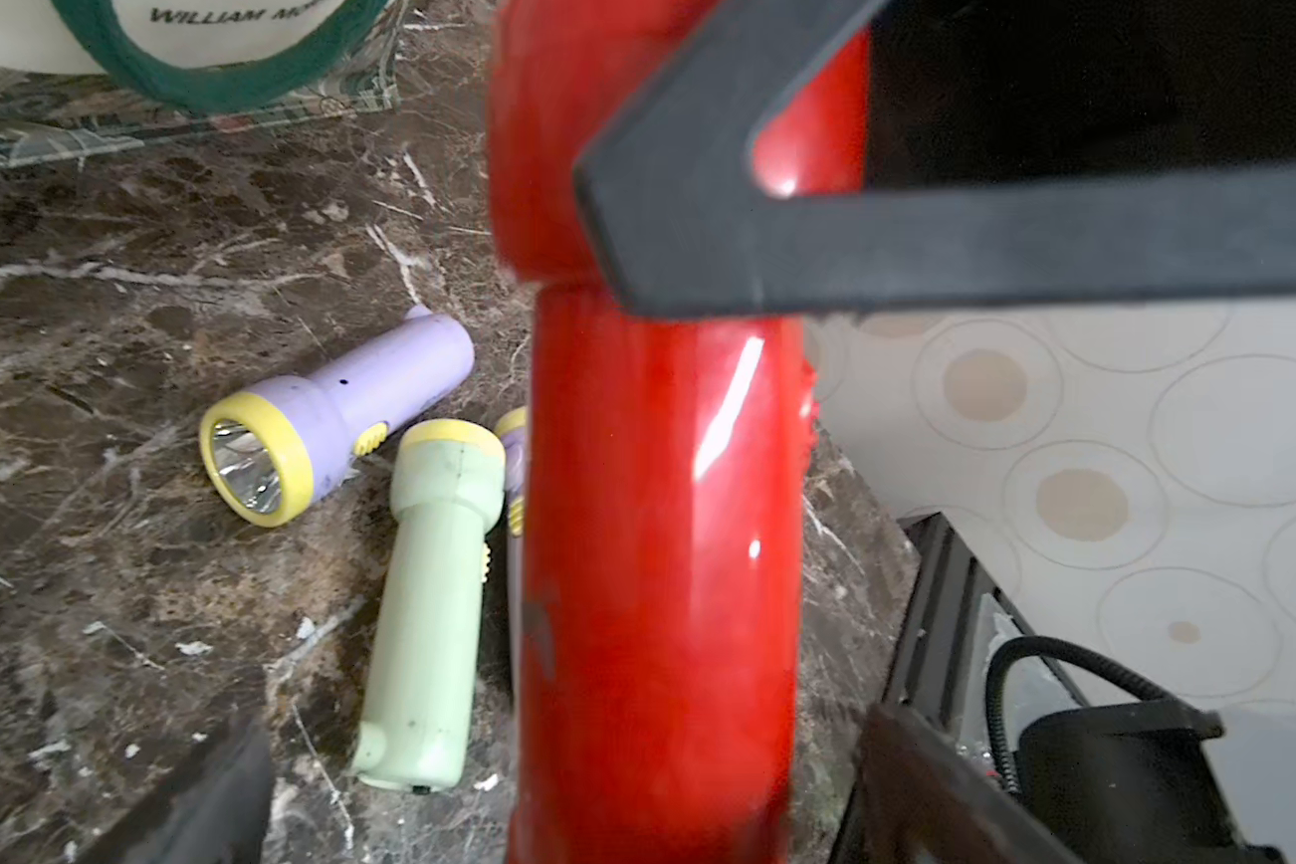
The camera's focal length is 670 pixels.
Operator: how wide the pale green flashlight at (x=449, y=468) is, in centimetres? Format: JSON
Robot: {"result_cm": 3.5}
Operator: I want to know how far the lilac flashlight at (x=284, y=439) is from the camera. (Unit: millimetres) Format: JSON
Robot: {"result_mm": 224}
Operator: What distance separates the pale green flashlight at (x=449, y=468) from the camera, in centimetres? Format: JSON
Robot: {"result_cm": 26.0}
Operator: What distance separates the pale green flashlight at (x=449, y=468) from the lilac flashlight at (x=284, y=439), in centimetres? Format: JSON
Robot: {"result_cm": 6.2}
